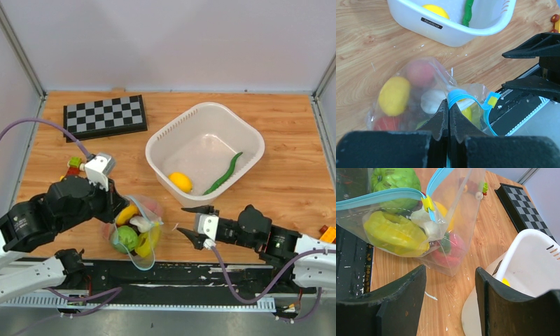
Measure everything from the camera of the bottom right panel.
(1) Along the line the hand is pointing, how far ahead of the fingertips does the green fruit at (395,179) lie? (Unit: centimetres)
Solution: ~11.7 cm
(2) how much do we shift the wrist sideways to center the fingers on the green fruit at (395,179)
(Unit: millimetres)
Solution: left: 76 mm
